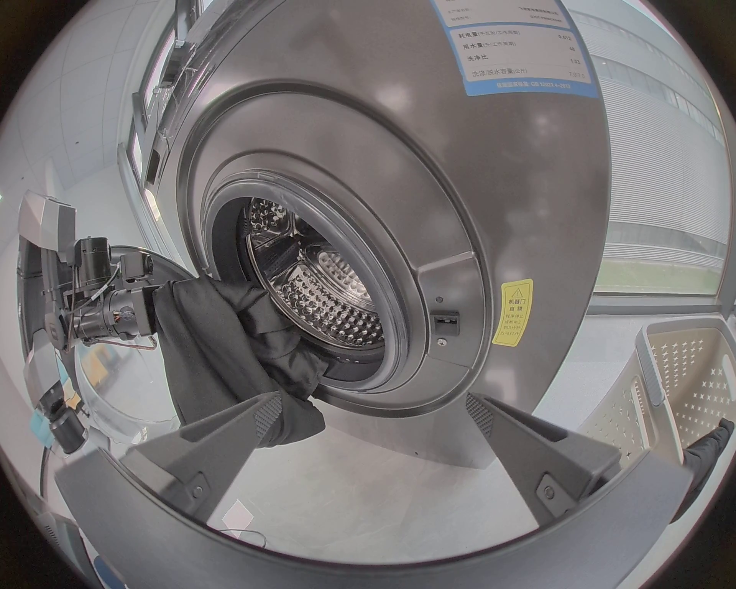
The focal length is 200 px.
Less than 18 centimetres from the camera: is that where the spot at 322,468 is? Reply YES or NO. NO
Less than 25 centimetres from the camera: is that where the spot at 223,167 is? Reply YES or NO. YES
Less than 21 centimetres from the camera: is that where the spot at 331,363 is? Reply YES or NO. NO
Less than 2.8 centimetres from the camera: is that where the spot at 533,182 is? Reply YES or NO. NO
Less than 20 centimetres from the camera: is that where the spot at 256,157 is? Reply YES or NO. YES
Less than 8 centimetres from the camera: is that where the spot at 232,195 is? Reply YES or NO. NO
